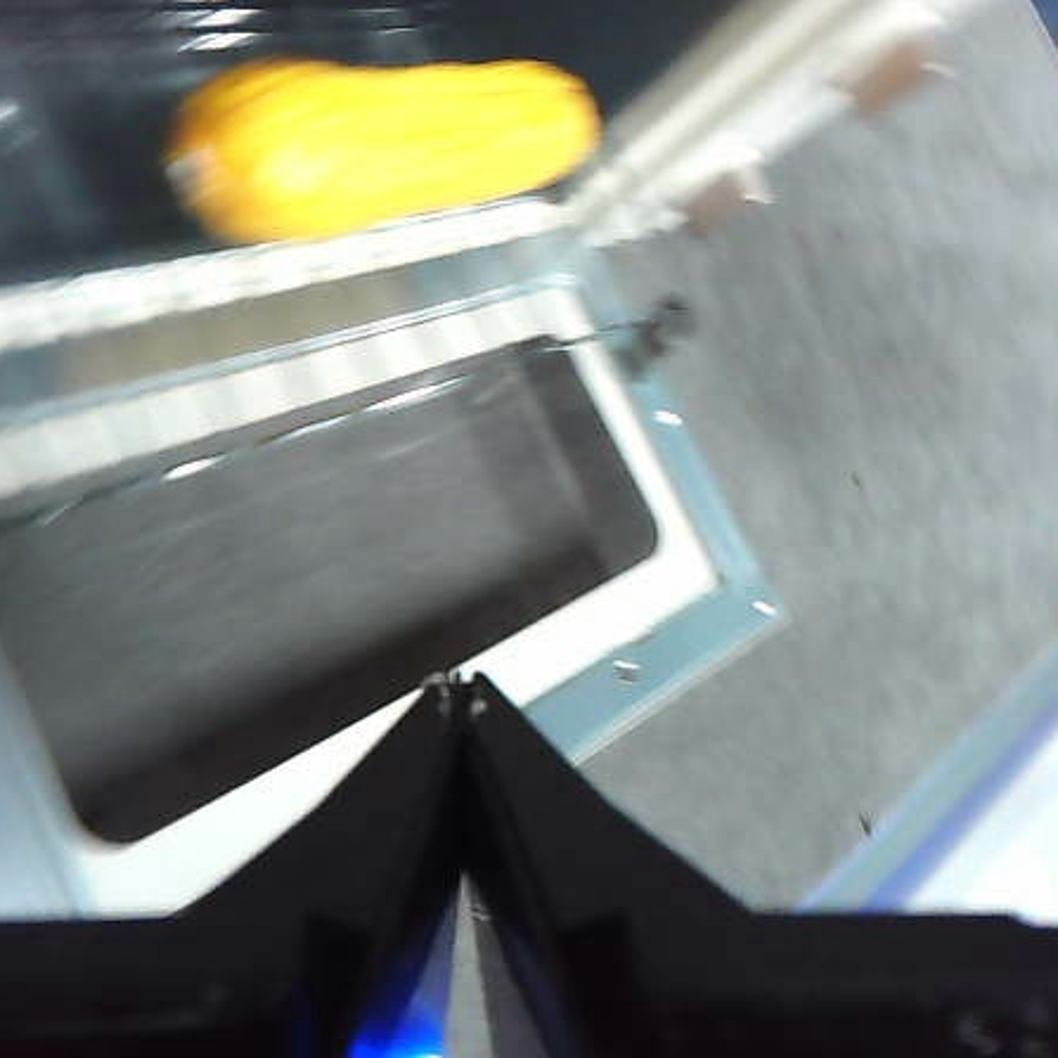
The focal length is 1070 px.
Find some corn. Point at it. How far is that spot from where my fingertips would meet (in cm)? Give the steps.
Where the fingertips would meet: pixel (469, 749), depth ~ 12.3 cm
Corn: pixel (384, 140), depth ~ 27.9 cm
Ahead = object depth - fingertip depth = 27.9 - 12.3 = 15.6 cm
Right of the fingertips ~ -2.1 cm
Down from the fingertips ~ -12.1 cm
Distance = sqrt(ahead**2 + right**2 + down**2) = sqrt(15.6**2 + (-2.1)**2 + (-12.1)**2) = 19.9 cm
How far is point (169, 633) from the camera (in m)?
0.315
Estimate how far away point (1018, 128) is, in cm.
76.4
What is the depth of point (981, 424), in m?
0.610
